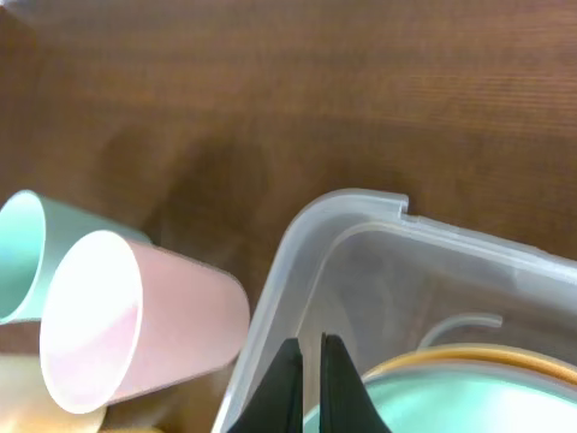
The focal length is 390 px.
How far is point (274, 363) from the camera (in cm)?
7.8
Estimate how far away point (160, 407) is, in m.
0.250
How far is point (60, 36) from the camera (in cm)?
47.7
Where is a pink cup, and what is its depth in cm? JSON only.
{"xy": [146, 320], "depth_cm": 16.1}
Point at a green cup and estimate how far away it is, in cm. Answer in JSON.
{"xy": [12, 251], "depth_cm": 25.1}
